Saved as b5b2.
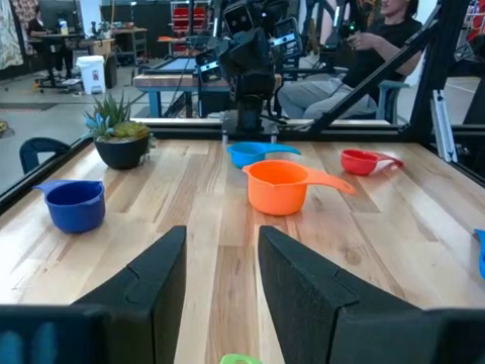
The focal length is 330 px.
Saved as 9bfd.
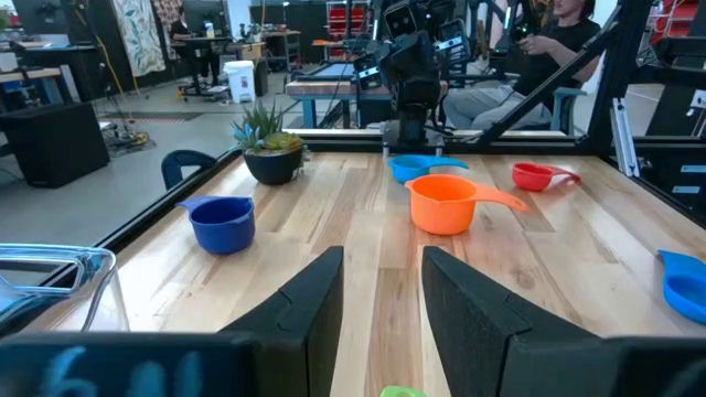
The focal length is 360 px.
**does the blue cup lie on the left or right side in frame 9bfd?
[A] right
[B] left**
B

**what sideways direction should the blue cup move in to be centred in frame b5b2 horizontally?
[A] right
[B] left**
A

